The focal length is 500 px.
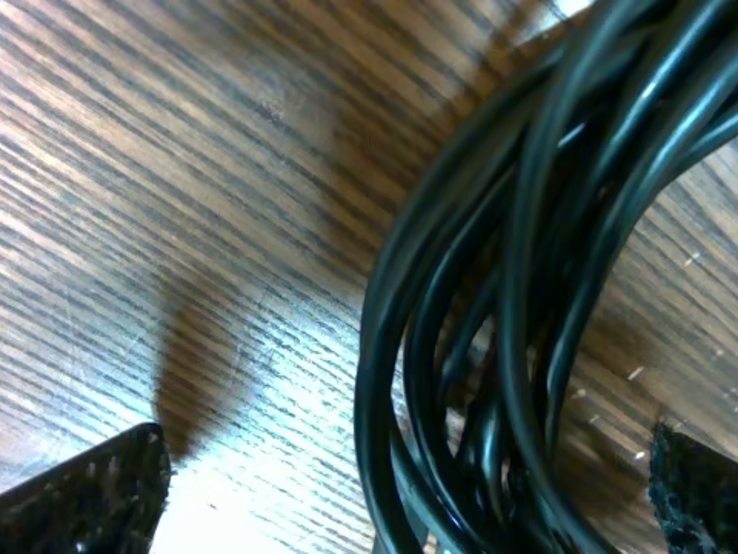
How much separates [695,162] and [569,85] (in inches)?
0.91

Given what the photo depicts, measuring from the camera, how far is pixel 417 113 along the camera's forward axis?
0.073 meters

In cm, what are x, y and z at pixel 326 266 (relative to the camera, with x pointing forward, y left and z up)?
(8.4, 0.7, 0.2)

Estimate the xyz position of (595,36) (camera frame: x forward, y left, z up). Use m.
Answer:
(0.062, -0.030, 0.031)

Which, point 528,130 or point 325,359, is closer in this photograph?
point 528,130

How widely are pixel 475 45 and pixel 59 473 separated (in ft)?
0.279

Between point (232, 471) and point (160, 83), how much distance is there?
0.241 ft

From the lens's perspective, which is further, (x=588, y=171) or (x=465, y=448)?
(x=465, y=448)

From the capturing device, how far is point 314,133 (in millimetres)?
76

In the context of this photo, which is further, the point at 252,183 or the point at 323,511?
the point at 323,511

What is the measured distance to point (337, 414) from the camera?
96 mm

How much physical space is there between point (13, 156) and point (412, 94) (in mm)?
62

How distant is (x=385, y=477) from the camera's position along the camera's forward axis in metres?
0.087

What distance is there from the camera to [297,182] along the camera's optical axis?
0.258 feet

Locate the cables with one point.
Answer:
(540, 308)

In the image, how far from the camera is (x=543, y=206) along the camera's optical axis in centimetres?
7.3

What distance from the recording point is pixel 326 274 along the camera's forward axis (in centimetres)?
8.5

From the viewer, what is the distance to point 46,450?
0.347 ft
